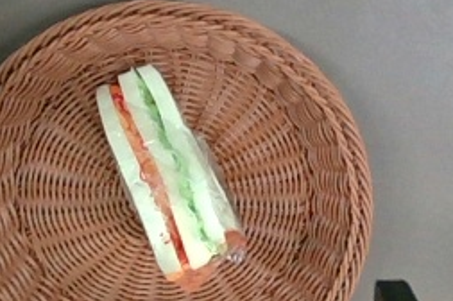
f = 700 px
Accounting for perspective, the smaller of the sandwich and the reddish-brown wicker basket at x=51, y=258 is the sandwich.
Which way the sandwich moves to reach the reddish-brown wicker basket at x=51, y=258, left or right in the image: left.
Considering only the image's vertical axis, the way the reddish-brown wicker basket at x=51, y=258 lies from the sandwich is down.
